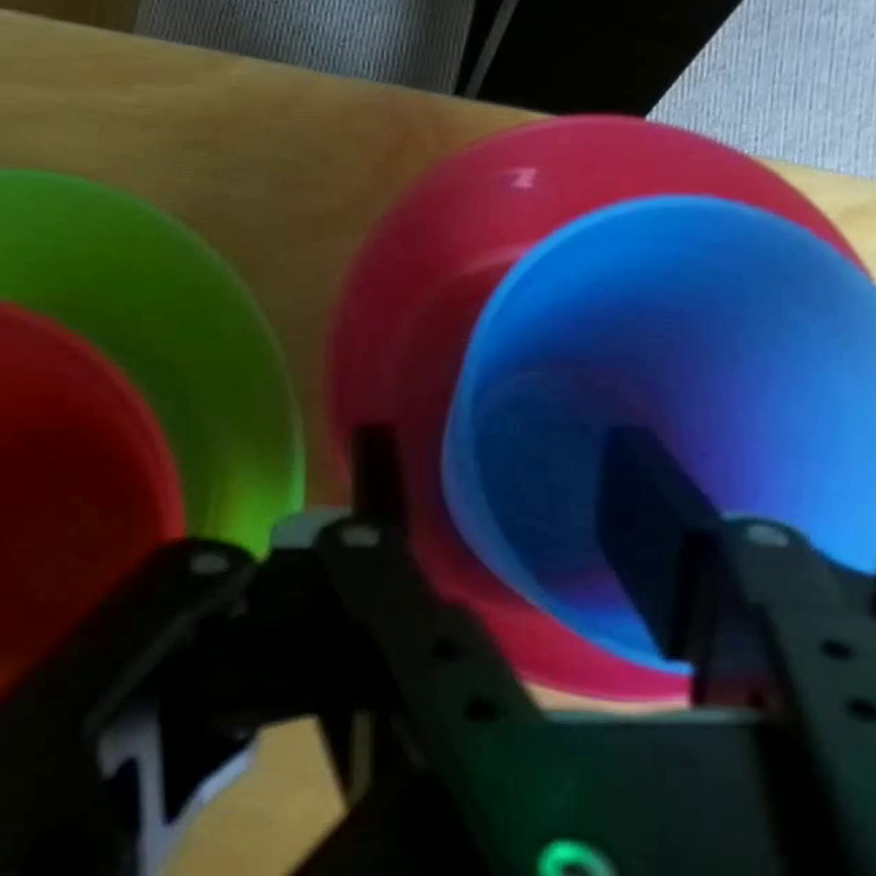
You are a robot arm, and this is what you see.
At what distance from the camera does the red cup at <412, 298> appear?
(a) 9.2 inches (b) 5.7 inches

a

